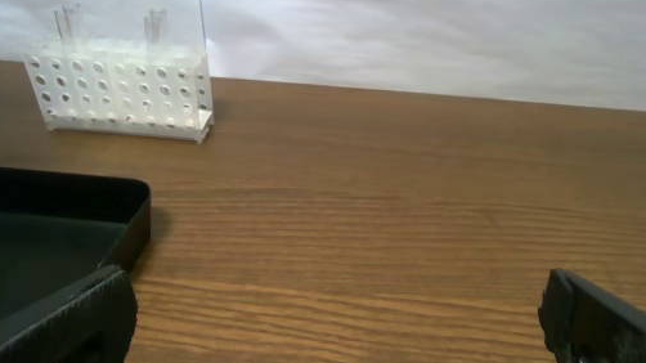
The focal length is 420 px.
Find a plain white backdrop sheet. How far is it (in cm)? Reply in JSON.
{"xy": [574, 17], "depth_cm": 56.4}
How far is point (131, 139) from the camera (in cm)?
47.0
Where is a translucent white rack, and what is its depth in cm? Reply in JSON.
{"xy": [113, 85], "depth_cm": 44.0}
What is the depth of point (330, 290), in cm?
31.0
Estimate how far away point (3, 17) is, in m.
0.602
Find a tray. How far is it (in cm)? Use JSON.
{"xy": [27, 227], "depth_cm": 34.0}
